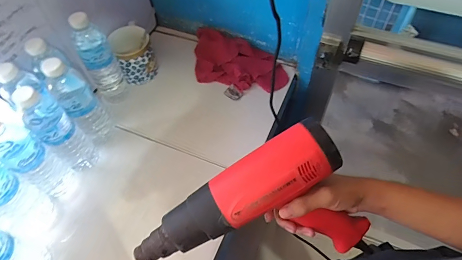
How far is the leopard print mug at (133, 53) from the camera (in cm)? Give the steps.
Edge pixels: (122, 26), (148, 81)
True span ≈ 13.6 cm
Span in the image = √((148 − 122)² + (81 − 26)²) = 61 px
Focal length ≈ 320 px
Depth = focal length × true span ÷ span in the image = 320 × 13.6 ÷ 61 = 71.3 cm
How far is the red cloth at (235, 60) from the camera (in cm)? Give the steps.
Edge pixels: (195, 56), (287, 74)
True span ≈ 21.8 cm
Span in the image = √((287 − 195)² + (74 − 56)²) = 94 px
Depth = focal length × true span ÷ span in the image = 320 × 21.8 ÷ 94 = 74.2 cm
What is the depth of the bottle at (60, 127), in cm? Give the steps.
Edge pixels: (18, 87), (90, 168)
True span ≈ 18.6 cm
Span in the image = √((90 − 18)² + (168 − 87)²) = 108 px
Depth = focal length × true span ÷ span in the image = 320 × 18.6 ÷ 108 = 55.1 cm
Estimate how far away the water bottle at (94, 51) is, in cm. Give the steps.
Edge pixels: (75, 12), (119, 101)
True span ≈ 19.8 cm
Span in the image = √((119 − 75)² + (101 − 12)²) = 99 px
Depth = focal length × true span ÷ span in the image = 320 × 19.8 ÷ 99 = 64.0 cm
